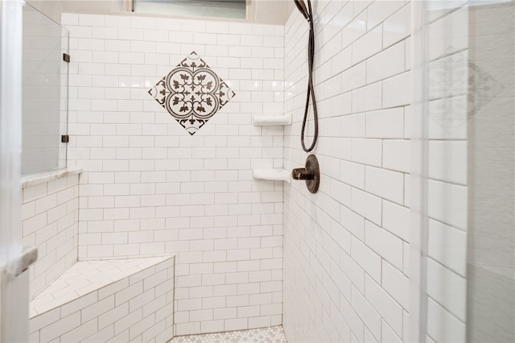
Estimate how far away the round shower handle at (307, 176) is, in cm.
119.3
